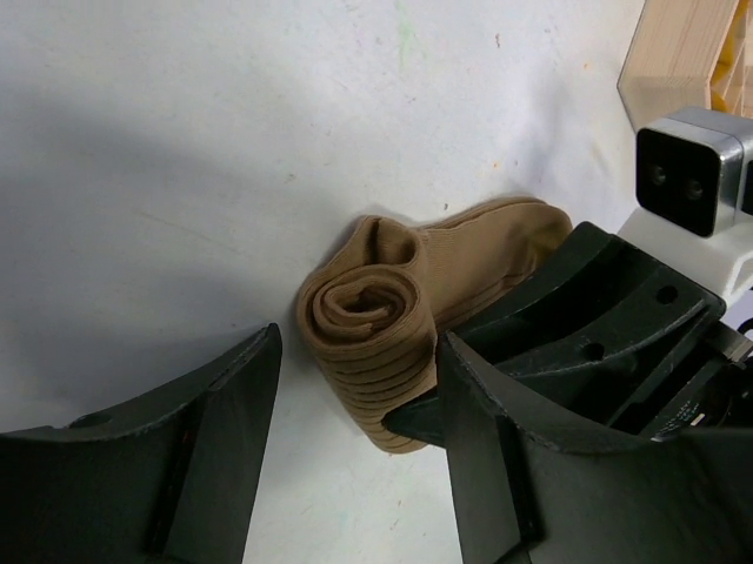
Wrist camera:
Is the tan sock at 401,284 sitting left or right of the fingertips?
right

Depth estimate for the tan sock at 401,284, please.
around 6.4 in

